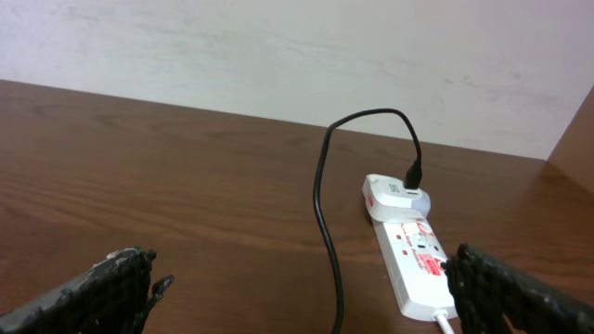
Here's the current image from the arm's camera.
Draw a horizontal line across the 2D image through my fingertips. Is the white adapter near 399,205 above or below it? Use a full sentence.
The white adapter near 399,205 appears above the fingertips in the 2D image.

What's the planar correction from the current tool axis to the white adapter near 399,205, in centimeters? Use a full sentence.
The alignment correction needed for the white adapter near 399,205 in the tool frame is 11.6 cm right and 10.8 cm down.

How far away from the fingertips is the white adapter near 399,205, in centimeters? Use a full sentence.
The distance from the fingertips to the white adapter near 399,205 is 26.8 cm.

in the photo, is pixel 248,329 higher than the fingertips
No.

